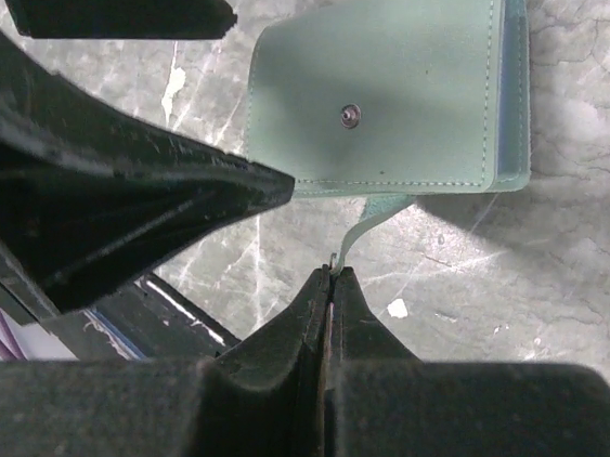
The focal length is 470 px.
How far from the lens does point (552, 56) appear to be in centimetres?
14.7

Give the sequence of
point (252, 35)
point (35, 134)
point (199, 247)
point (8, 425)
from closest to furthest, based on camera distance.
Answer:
point (8, 425), point (35, 134), point (252, 35), point (199, 247)

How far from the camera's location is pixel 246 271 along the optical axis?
26.4cm

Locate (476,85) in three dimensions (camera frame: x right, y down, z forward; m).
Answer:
(0.052, -0.044, 0.138)

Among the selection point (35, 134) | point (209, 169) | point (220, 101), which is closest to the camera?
point (35, 134)

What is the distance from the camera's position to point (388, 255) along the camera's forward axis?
0.666 feet

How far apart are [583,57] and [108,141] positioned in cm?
14.0

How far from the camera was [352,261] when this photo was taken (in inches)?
8.51

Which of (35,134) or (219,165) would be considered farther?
(219,165)

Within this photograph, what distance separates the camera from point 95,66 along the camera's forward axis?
321 mm

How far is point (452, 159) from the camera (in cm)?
14.1

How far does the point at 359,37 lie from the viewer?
164 millimetres

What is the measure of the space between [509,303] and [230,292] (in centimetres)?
16.0

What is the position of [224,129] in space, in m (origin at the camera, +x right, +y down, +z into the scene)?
(-0.042, -0.053, 0.253)

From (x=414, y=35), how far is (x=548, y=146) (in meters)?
0.06

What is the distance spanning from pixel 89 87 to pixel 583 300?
32.1cm

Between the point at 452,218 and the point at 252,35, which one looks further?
the point at 252,35

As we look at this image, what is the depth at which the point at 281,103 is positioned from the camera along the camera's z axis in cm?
18.5

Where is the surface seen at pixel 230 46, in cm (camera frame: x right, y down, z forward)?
(-3.7, -9.2, 23.9)

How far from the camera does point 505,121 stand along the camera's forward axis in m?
0.14

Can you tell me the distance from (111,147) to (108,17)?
4.30 inches

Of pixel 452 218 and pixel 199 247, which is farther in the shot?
pixel 199 247
